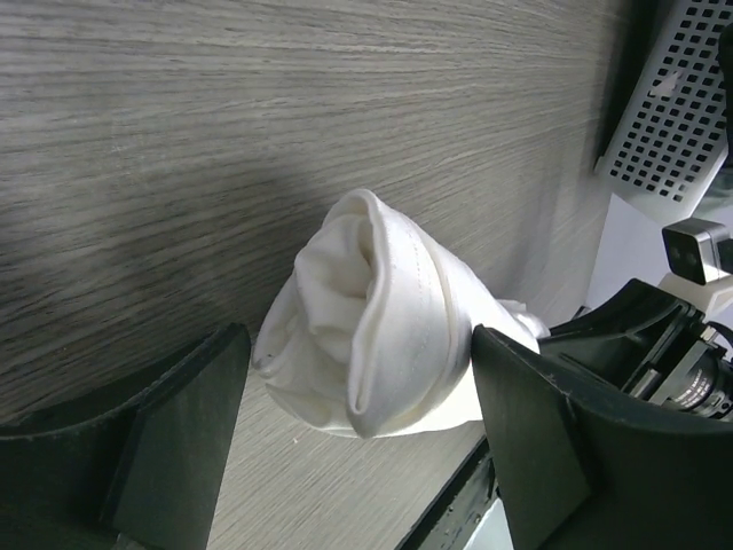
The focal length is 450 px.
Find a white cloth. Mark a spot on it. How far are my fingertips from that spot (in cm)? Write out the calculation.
Where the fingertips would meet: pixel (357, 332), depth ~ 14.9 cm
White cloth: pixel (362, 354), depth ~ 11.2 cm
Ahead = object depth - fingertip depth = 11.2 - 14.9 = -3.7 cm
Right of the fingertips ~ 0.2 cm
Down from the fingertips ~ 0.1 cm
Distance = sqrt(ahead**2 + right**2 + down**2) = sqrt((-3.7)**2 + 0.2**2 + 0.1**2) = 3.7 cm
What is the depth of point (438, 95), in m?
0.214
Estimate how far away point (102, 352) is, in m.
0.118
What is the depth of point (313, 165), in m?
0.161
